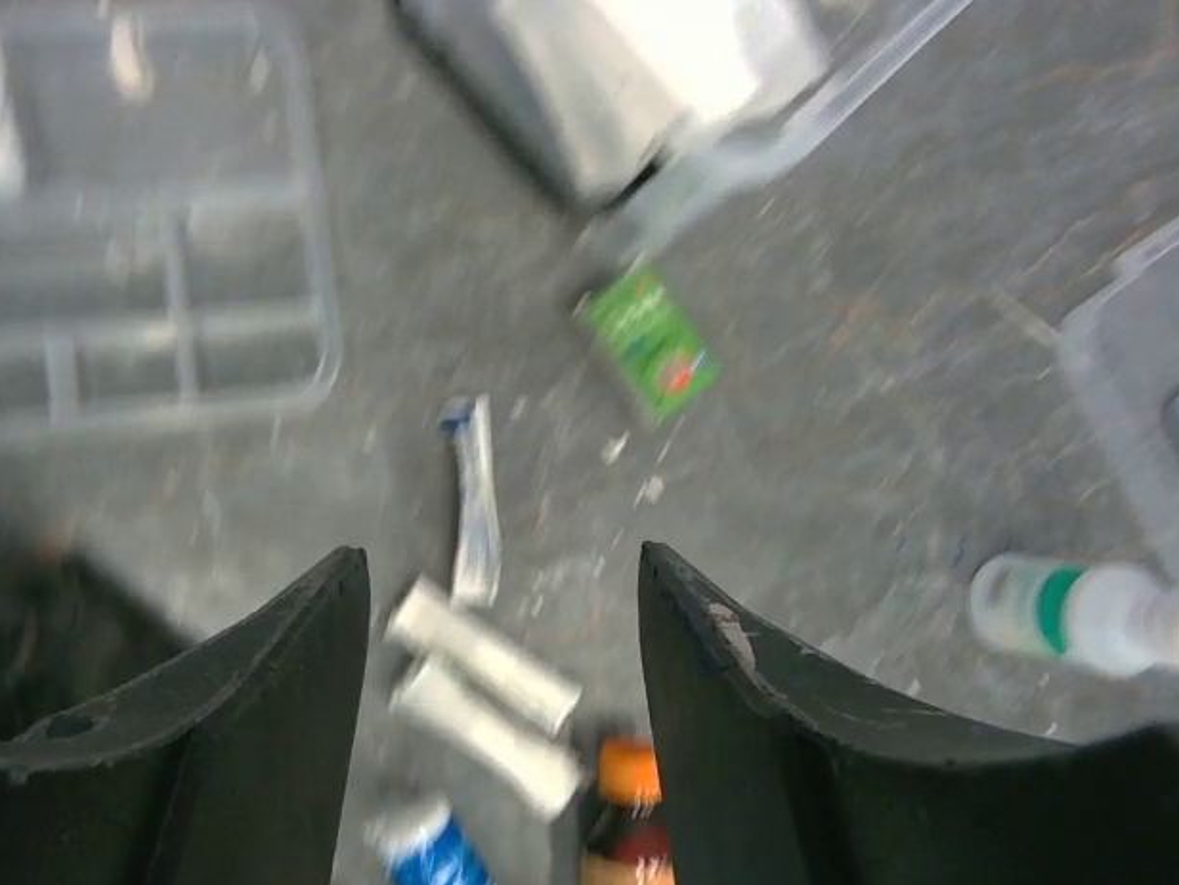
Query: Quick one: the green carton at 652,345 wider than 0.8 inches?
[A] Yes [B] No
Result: [A]
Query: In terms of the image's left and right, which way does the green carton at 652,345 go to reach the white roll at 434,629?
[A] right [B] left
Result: [B]
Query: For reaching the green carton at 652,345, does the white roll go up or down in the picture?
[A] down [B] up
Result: [B]
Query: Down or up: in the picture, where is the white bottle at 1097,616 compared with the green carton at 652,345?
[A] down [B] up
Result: [A]
